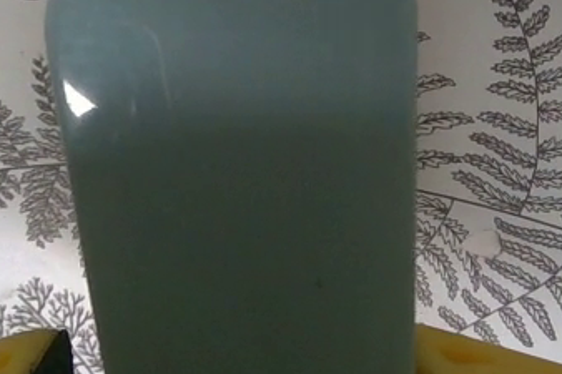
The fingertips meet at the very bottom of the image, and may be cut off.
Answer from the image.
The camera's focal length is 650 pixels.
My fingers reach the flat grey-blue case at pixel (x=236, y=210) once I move 0.1 cm to the right, 3.7 cm up and 1.7 cm back.
